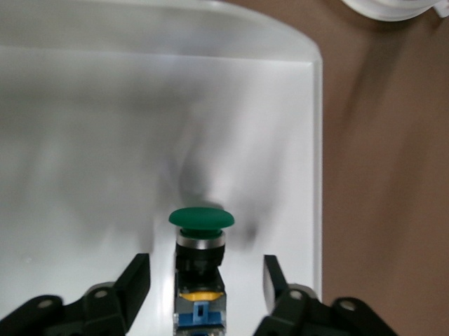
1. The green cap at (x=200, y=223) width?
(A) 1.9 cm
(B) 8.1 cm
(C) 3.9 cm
A
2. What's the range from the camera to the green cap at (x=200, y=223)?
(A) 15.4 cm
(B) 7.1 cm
A
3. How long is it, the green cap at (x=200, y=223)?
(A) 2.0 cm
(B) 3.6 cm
B
